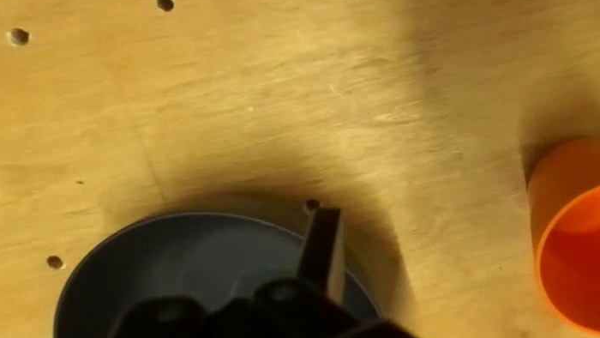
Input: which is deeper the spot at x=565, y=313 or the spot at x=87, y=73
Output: spot at x=87, y=73
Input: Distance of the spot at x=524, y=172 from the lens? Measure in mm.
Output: 340
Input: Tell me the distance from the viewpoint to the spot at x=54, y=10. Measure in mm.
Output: 356
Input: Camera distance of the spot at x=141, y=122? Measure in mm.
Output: 371
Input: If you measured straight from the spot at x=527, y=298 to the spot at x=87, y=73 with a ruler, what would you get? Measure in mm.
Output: 285
